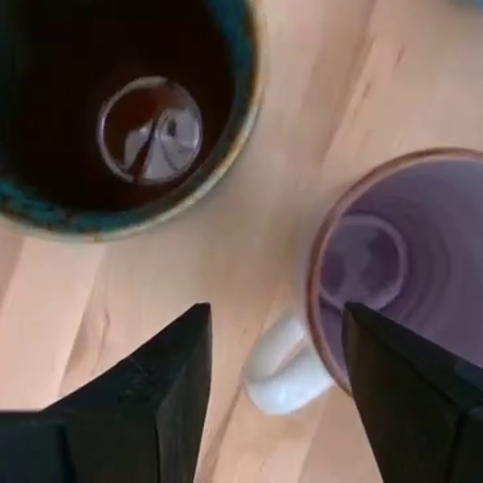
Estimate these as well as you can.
A scan reads the image's pixels row by row starting from the top. Which does it reach first, the dark brown mug located at (77, 108) or the lilac mug located at (446, 270)?
The dark brown mug
Is the pixel column number of the lilac mug located at (446, 270) lower than that of the image's centre column?
No
Suppose someone rolled the dark brown mug located at (77, 108) directly at the lilac mug located at (446, 270). Would it head toward the right or left of the photo?
Right
If the photo is cropped starting at the upper edge, would the lilac mug located at (446, 270) be removed before the dark brown mug located at (77, 108)?
No
